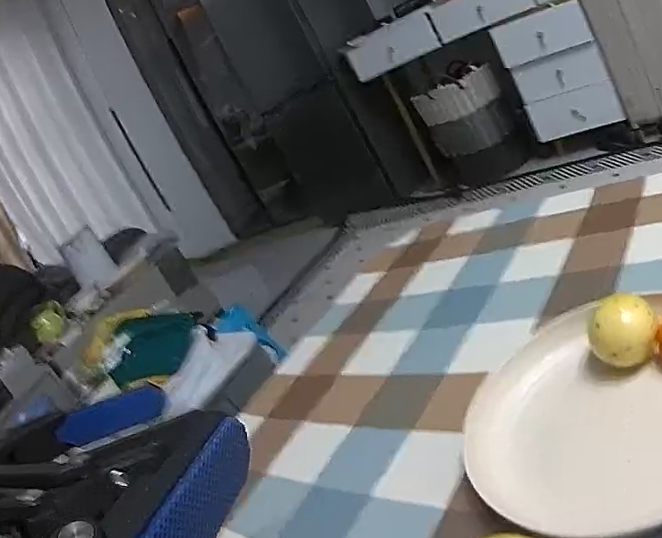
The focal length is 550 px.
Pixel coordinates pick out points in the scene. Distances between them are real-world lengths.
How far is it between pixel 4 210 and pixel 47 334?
7.495ft

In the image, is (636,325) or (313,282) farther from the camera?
(313,282)

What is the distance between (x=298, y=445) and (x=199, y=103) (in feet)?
9.80

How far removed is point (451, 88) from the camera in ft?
6.95

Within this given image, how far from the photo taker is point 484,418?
36.2 centimetres

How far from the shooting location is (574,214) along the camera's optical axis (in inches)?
23.04

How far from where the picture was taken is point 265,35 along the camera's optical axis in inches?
97.59

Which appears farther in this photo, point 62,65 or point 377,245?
point 62,65

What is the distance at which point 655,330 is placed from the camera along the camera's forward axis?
316 mm

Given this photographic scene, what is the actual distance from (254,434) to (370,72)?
6.680 ft

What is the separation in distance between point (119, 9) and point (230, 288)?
75.43 inches

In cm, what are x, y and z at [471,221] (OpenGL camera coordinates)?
(19.1, 6.4, -73.0)

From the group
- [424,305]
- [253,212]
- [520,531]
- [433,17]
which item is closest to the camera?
[520,531]

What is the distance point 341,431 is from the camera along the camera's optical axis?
1.580ft

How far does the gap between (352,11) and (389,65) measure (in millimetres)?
482

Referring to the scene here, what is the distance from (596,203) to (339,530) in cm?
45.8

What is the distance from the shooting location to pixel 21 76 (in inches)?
131.69

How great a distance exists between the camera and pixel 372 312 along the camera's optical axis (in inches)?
25.69

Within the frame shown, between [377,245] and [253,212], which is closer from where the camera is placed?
[377,245]

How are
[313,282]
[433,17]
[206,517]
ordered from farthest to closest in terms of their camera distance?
1. [313,282]
2. [433,17]
3. [206,517]

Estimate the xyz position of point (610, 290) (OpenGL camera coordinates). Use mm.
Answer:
(240, -20, -431)

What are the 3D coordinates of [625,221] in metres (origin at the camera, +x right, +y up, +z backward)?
(0.304, 0.051, -0.513)

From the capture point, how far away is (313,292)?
2.38 m
